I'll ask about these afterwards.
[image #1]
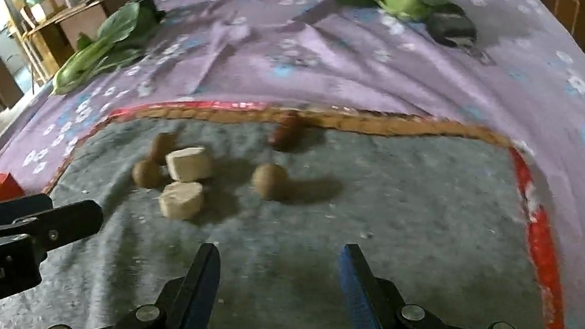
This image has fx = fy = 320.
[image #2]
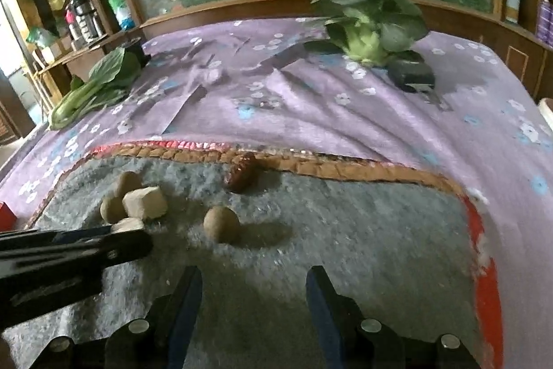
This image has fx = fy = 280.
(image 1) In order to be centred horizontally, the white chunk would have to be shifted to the right.
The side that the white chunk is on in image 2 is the left.
